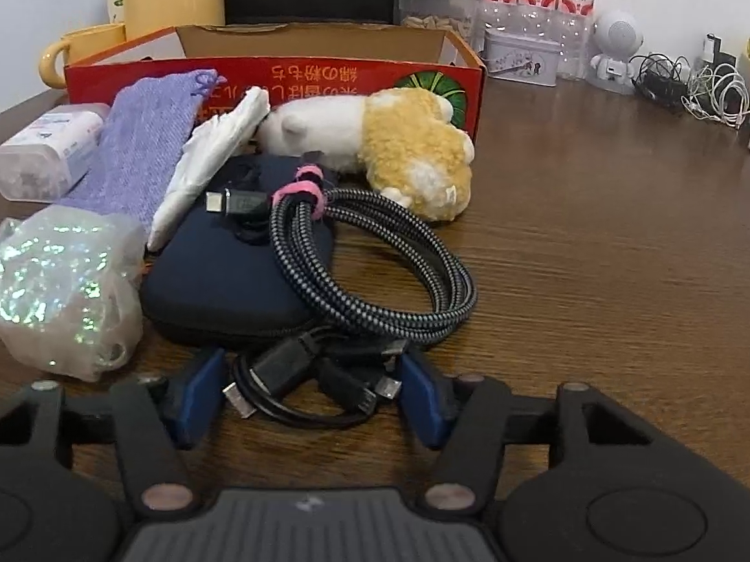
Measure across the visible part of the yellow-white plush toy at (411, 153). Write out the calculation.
True size ~ 6.3 cm
Endpoints: (360, 149), (473, 158)
Size in the image = sqrt((473 - 360)**2 + (158 - 149)**2) = 113 px
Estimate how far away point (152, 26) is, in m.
0.559
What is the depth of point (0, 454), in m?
0.057
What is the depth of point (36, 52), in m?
0.906
